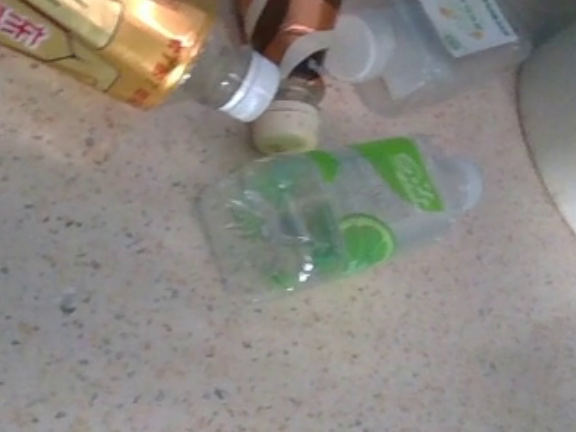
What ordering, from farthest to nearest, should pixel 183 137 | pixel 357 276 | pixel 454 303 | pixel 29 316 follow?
pixel 454 303 → pixel 357 276 → pixel 183 137 → pixel 29 316

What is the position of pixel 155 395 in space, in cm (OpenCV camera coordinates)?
(-5.1, 6.9, 27.0)

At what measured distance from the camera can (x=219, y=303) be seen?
303 millimetres

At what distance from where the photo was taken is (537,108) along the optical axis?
1.723ft

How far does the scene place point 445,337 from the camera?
388 mm

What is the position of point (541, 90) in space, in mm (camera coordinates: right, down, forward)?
(191, -95, 527)

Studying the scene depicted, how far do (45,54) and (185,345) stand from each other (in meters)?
0.13

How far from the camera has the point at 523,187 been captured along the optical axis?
0.50 meters

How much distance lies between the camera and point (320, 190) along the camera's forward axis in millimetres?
283

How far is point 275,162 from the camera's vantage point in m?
0.28

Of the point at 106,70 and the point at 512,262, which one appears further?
the point at 512,262

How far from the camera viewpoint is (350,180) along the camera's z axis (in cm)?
29.6

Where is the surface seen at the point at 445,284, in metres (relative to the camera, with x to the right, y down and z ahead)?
(0.091, 0.039, 0.406)

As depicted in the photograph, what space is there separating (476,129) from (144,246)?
28.8 cm

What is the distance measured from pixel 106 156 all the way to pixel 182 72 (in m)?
0.05

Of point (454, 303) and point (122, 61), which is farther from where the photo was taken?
point (454, 303)

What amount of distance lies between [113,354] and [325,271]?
0.289ft

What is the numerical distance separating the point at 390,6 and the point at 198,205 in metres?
0.16

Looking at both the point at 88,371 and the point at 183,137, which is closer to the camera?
the point at 88,371

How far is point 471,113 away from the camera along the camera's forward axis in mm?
497

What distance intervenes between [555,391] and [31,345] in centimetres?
32.4

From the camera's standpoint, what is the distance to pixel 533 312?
0.45 m

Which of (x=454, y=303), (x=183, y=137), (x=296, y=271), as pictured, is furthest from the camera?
(x=454, y=303)
